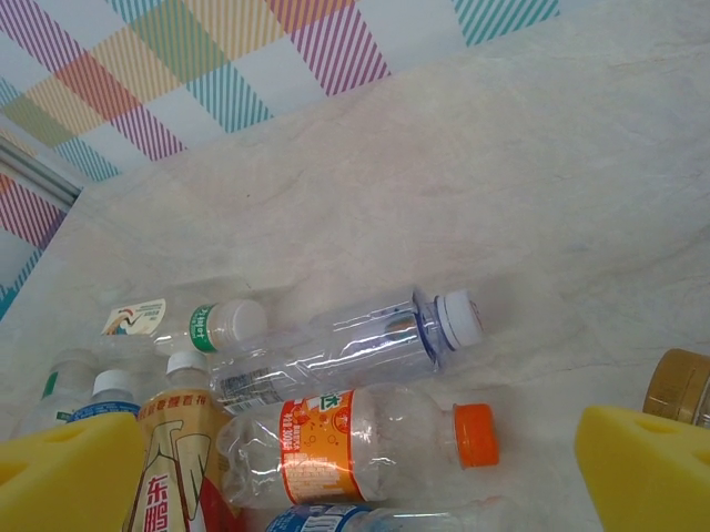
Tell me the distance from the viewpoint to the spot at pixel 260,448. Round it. It's about 25 cm away.
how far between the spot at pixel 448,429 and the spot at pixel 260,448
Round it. I get 11 cm.
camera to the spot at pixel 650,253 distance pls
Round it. I'd say 25 cm.
